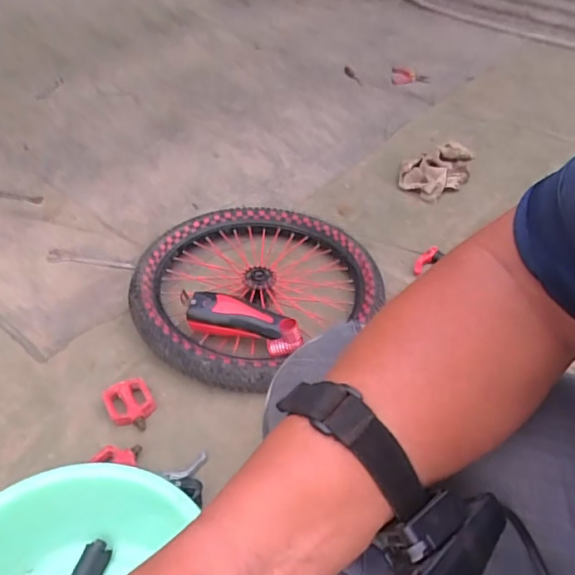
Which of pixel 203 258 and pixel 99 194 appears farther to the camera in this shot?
pixel 99 194

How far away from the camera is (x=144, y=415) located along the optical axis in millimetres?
908

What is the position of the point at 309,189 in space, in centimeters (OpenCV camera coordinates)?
(5.6, -25.0, 141.8)

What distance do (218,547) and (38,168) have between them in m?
1.493

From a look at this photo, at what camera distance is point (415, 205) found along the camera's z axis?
53.04 inches

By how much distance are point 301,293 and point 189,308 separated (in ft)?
0.732

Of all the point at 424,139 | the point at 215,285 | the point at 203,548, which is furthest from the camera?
the point at 424,139

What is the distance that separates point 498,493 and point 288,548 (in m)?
0.146

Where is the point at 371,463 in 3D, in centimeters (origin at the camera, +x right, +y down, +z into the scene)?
(3.9, 8.2, 26.2)

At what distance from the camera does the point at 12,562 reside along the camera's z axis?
70.3cm

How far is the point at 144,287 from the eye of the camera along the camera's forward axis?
1088mm

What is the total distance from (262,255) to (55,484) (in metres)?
0.701

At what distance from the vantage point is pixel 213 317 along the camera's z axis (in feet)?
3.258

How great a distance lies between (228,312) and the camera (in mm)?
985

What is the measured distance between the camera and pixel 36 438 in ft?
2.947

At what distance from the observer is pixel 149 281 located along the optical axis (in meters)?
1.099

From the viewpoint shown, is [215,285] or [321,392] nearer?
[321,392]

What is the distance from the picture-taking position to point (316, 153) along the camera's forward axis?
1539mm

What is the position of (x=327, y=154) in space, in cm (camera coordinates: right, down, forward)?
(11.2, -36.9, 155.2)

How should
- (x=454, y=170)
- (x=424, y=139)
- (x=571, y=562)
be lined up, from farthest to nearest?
(x=424, y=139), (x=454, y=170), (x=571, y=562)

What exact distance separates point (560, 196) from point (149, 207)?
1.210 m

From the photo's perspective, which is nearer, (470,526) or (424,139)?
(470,526)

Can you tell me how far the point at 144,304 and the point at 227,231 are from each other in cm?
27.0
